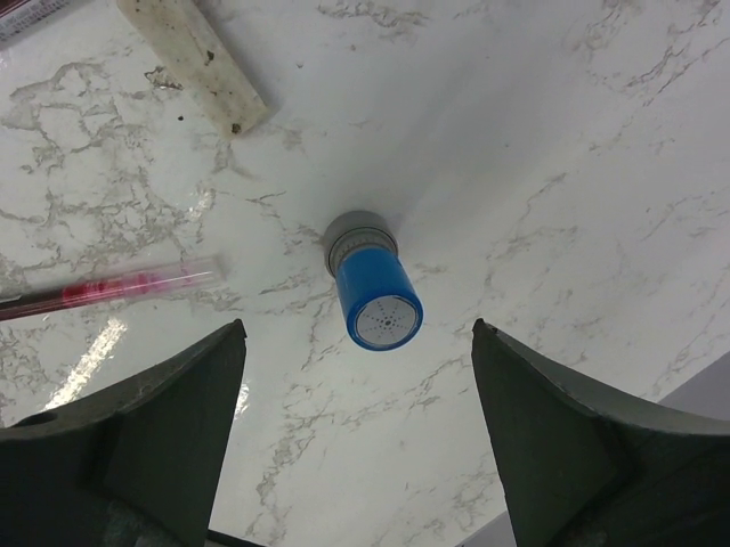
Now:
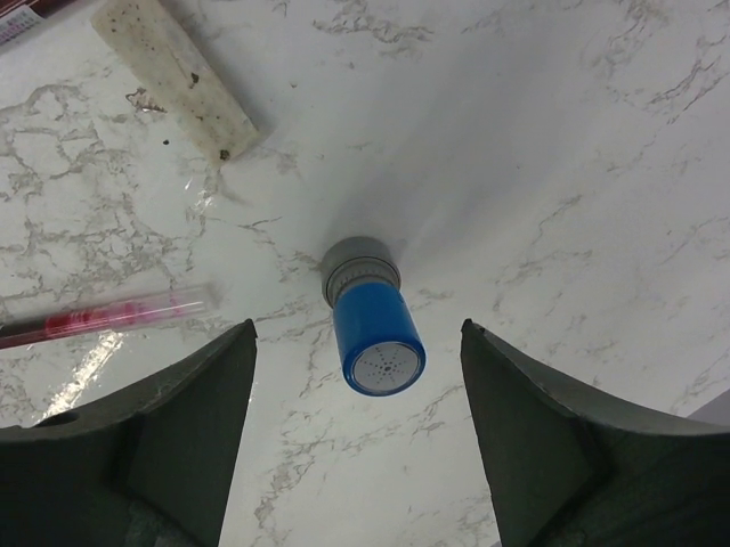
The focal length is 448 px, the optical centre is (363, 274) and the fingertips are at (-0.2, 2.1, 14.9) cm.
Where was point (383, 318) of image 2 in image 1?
[383, 277]
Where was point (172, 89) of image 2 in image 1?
[189, 66]
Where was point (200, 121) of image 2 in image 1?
[214, 96]
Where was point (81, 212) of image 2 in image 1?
[99, 185]
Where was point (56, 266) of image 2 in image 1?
[74, 237]
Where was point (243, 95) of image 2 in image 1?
[253, 74]
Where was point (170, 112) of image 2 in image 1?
[186, 88]
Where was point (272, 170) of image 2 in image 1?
[278, 146]
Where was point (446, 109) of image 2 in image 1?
[440, 90]
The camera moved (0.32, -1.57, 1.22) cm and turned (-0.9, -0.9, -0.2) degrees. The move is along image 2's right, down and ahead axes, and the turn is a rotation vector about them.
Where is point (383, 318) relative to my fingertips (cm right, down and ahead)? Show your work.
In image 1: (383, 277)
Lens distortion: small
With the camera's turn undone = (383, 277) rotated by (0.9, 0.9, 0.2) degrees = (390, 270)
Disparity in y = 270 - 318 = -48 px
Pixels from centre = 270 - 274 = -4 px
Depth = (focal length × move down - pixels from centre × move ahead) / disparity = (448 × (-1.57) - (-4) × 1.22) / (-48) = (-703.36 - (-4.88)) / (-48) = -698.48 / (-48) = 14.6 cm
Right of the camera = (x - centre x) × depth / focal length = (383 - 363) × 14.6 / 448 = 0.7 cm
Down from the camera = (y - centre y) × depth / focal length = (318 - 274) × 14.6 / 448 = 1.4 cm
From the fingertips = (right, down, depth) - fingertips = (0.7, 1.4, 14.6) - (-0.2, 2.1, 14.9) = (0.9, -0.7, -0.3) cm
Would the fingertips close on that exact spot? yes
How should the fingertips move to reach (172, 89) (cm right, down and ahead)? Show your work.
In image 1: (189, 66)
Lens distortion: small
With the camera's turn undone = (189, 66) rotated by (0.9, 0.9, 0.2) degrees = (197, 58)
Disparity in y = 58 - 89 = -31 px
Pixels from centre = 58 - 274 = -216 px
Depth = (focal length × move down - pixels from centre × move ahead) / disparity = (448 × (-1.57) - (-216) × 1.22) / (-31) = (-703.36 - (-263.52)) / (-31) = -439.84 / (-31) = 14.2 cm
Right of the camera = (x - centre x) × depth / focal length = (172 - 363) × 14.2 / 448 = -6.1 cm
Down from the camera = (y - centre y) × depth / focal length = (89 - 274) × 14.2 / 448 = -5.9 cm
From the fingertips = (right, down, depth) - fingertips = (-6.1, -5.9, 14.2) - (-0.2, 2.1, 14.9) = (-5.9, -8.0, -0.7) cm
Would the fingertips close on that exact spot? no
